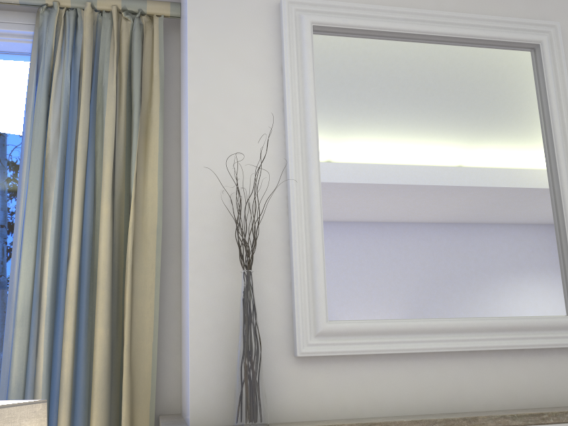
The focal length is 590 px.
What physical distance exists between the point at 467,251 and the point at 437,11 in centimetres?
68

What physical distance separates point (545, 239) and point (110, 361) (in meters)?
1.23

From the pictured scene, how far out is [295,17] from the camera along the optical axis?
5.18ft

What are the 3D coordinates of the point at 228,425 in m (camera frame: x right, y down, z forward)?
(-0.13, 0.48, 1.31)

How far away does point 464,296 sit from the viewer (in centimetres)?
151

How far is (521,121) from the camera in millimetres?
1676

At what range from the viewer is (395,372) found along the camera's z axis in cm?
143

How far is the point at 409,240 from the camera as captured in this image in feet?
4.96

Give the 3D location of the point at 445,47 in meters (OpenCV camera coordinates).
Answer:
(0.45, -0.46, 1.68)

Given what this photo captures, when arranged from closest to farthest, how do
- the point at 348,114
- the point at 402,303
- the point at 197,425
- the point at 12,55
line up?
the point at 197,425, the point at 402,303, the point at 348,114, the point at 12,55

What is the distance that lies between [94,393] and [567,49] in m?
1.68

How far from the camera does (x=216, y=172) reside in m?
1.45

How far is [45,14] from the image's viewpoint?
70.6 inches

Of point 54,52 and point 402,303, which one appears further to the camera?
point 54,52

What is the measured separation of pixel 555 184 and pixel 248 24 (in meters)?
0.94

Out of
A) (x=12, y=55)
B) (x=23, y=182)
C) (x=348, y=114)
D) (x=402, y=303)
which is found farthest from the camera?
(x=12, y=55)

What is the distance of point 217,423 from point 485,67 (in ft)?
3.96

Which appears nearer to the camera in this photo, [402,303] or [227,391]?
[227,391]

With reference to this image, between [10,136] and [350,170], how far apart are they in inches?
42.3

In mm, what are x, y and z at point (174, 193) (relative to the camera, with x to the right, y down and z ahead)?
(-340, -60, 1811)

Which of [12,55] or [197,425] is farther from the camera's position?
[12,55]

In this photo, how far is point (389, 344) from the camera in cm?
141

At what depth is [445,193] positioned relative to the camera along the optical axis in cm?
157
